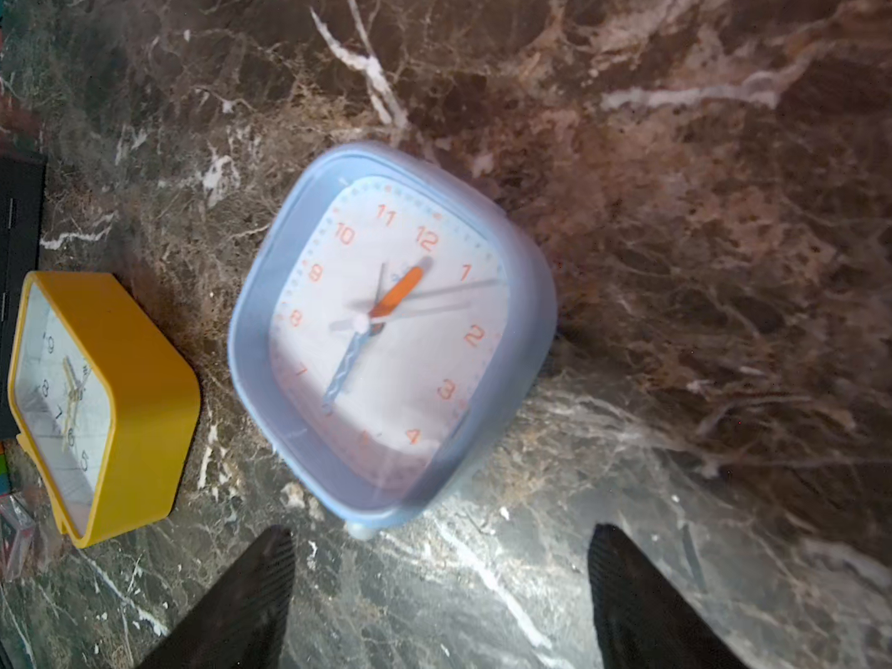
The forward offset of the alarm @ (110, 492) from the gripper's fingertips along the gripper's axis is 3 inches.
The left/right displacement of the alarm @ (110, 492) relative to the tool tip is 7 inches to the left.
